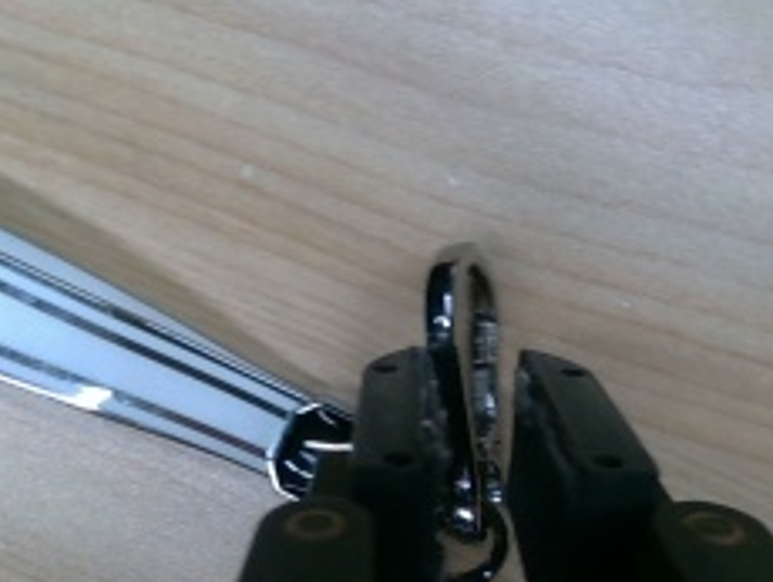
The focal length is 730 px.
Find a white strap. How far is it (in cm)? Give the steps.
Position in the image: (35, 344)
Endpoints: (46, 395), (99, 279)
Size in the image = √((99 − 46)² + (395 − 279)²) = 128 px
Actual size ≈ 1.8 cm
Depth = focal length × actual size ÷ size in the image = 730 × 1.8 ÷ 128 = 10.3 cm
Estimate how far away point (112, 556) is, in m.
0.122
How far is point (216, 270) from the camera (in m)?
0.117
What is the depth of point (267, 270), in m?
0.117
